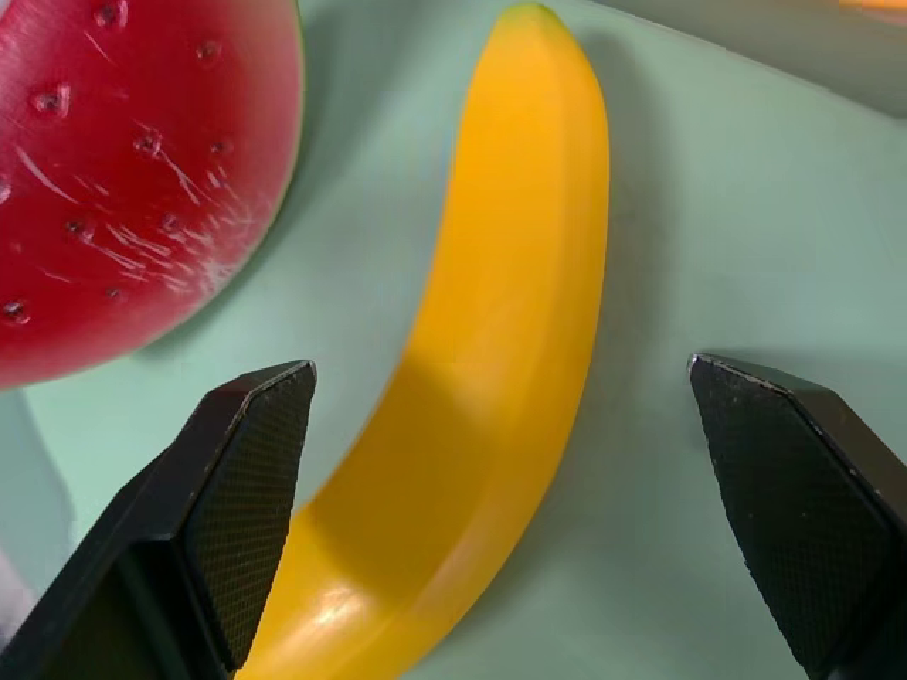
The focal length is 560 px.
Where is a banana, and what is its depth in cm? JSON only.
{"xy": [404, 580], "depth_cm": 9.4}
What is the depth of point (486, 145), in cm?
10.5
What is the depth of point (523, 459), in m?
0.094
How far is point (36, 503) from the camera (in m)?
0.166
